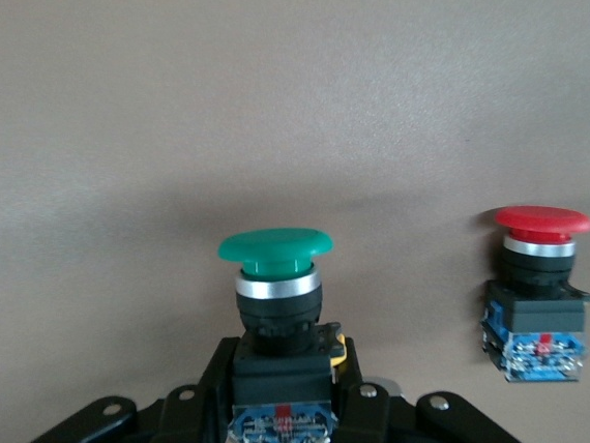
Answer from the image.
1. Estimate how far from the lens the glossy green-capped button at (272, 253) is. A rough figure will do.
Roughly 13cm from the viewpoint.
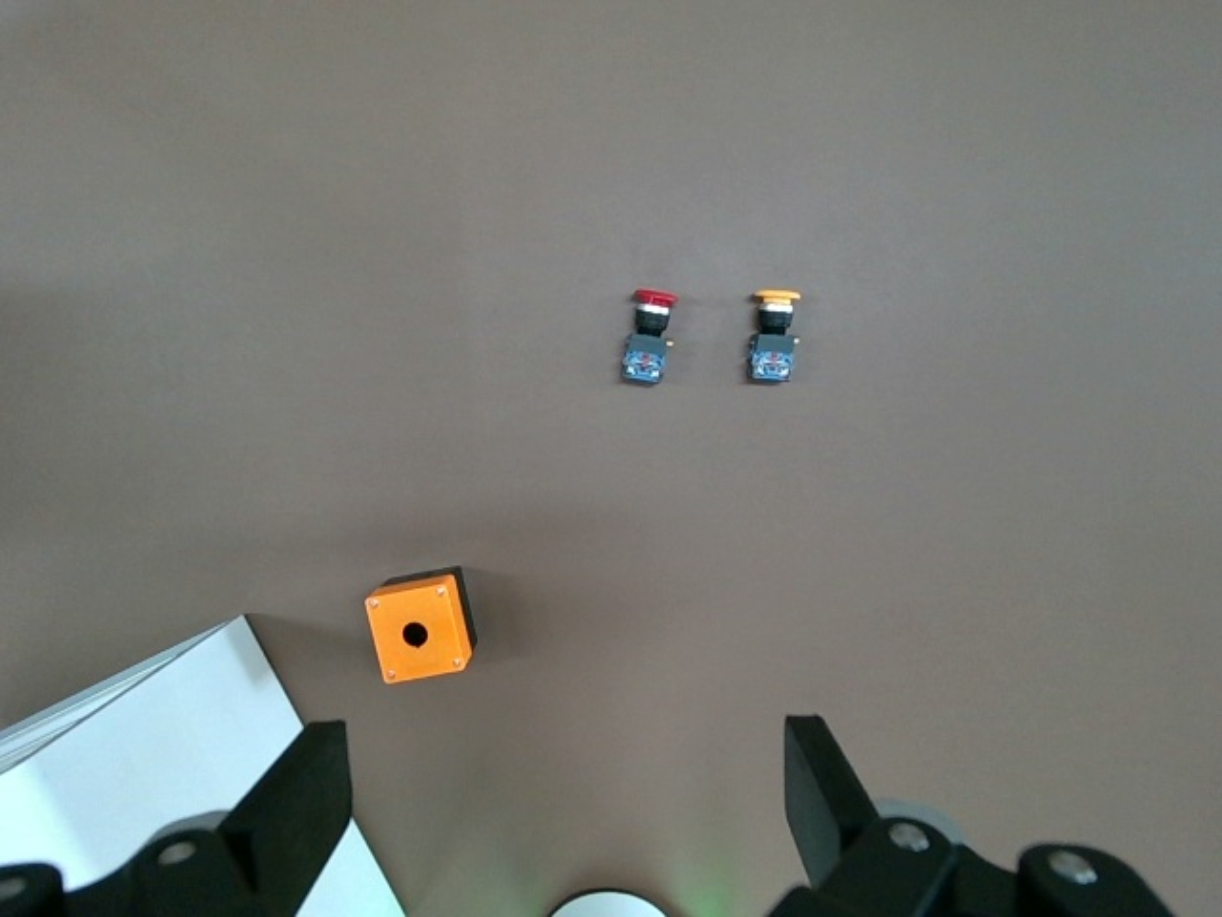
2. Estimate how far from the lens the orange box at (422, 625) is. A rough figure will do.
Roughly 63cm from the viewpoint.
